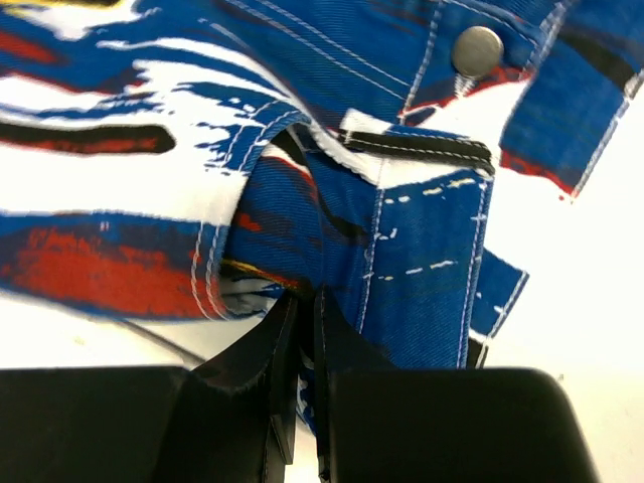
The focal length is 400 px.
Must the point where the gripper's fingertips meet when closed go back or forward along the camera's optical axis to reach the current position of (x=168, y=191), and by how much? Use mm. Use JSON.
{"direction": "back", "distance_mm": 26}

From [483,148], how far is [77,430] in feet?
0.559

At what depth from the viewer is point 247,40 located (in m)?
0.169

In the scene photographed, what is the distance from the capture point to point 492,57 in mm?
161

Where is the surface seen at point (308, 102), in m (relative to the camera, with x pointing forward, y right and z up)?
(0.174, -0.007, 0.062)

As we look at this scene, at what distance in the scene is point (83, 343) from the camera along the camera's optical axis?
22.6 centimetres

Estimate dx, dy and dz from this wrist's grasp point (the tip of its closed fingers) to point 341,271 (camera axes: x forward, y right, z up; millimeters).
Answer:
(21, 13, 8)

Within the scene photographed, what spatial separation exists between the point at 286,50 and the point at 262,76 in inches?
1.60

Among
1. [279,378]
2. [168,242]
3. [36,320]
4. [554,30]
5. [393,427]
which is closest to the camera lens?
[393,427]

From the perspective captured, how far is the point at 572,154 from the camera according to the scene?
16.1 cm

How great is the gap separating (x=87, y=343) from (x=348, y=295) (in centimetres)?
16.0

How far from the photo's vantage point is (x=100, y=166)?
0.421 ft

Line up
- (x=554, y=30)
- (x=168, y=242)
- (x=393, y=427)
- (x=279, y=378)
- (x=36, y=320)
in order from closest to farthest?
(x=393, y=427)
(x=279, y=378)
(x=168, y=242)
(x=554, y=30)
(x=36, y=320)

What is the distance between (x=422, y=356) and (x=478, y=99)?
0.361 ft

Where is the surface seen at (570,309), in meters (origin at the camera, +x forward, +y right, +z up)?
(0.171, 0.107, -0.028)

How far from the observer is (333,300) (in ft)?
0.421

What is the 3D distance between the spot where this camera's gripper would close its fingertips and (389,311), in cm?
3.9

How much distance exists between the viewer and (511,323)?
0.175 m

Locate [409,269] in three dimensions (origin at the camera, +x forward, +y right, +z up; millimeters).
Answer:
(169, 36, -10)

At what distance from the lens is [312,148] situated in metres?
0.167

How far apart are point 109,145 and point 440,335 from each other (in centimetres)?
14.1

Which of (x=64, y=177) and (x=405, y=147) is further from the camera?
(x=405, y=147)

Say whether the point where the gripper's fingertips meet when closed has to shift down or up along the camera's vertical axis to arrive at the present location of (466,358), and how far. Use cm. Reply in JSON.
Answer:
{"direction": "down", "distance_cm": 3.2}

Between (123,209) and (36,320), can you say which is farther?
(36,320)

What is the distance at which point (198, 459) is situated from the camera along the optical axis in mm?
36

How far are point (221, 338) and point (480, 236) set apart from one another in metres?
0.137

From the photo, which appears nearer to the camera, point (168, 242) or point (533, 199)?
point (168, 242)
